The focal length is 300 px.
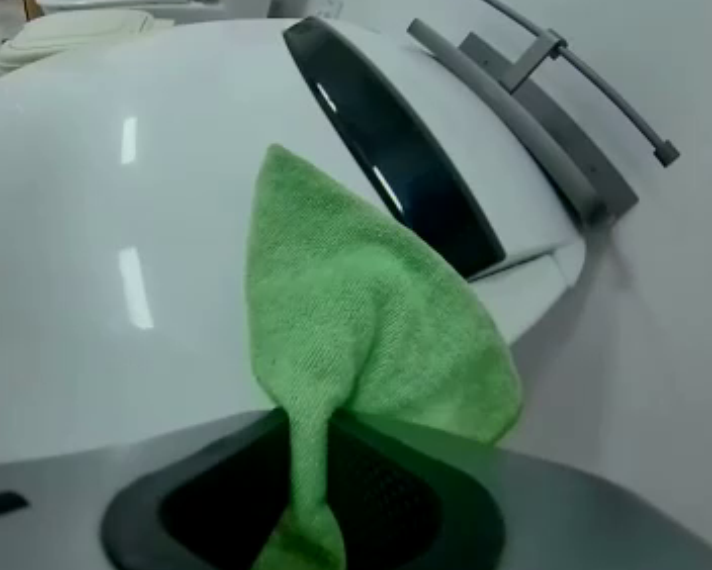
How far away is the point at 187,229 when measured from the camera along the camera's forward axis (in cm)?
12.5

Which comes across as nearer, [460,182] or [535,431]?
[460,182]

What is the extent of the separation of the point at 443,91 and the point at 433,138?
94 mm

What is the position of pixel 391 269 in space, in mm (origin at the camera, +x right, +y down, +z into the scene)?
(14, -6, 117)

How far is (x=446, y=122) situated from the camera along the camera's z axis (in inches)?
7.56

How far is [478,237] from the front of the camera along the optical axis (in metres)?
0.156

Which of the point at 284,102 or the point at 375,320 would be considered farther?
the point at 284,102

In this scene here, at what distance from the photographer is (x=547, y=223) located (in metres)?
0.191

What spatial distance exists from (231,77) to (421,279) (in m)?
0.204

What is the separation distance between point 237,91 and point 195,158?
77 mm

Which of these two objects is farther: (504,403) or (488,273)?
(488,273)

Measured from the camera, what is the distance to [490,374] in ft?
0.400

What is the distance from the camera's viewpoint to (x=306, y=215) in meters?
0.117

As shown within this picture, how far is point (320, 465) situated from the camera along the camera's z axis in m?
0.101

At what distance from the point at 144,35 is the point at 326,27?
0.185m

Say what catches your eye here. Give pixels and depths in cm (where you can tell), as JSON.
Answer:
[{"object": "toilet lid", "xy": [75, 227]}, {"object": "cloth", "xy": [377, 308], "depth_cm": 11.4}]

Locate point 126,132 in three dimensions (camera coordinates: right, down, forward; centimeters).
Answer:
(-13.6, -9.2, 14.0)

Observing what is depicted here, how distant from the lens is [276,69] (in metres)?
0.204
